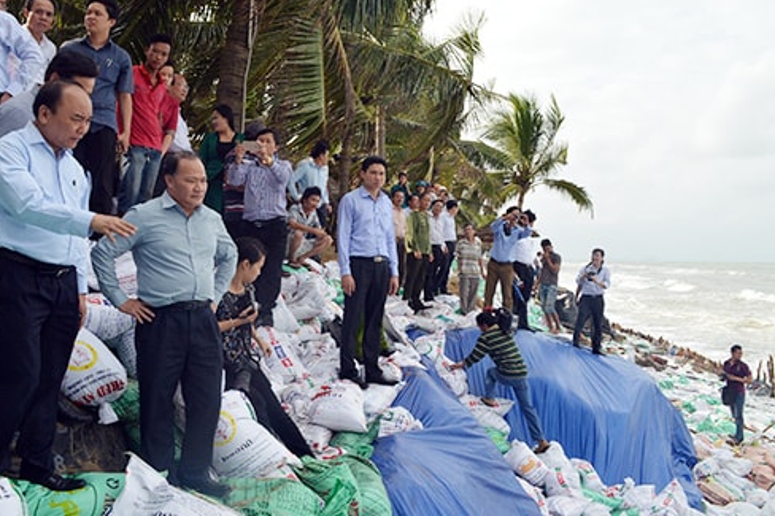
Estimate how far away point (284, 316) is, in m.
5.10
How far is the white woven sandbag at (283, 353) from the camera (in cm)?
439.5
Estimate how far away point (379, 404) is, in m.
4.17
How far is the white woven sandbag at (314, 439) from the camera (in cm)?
359.4
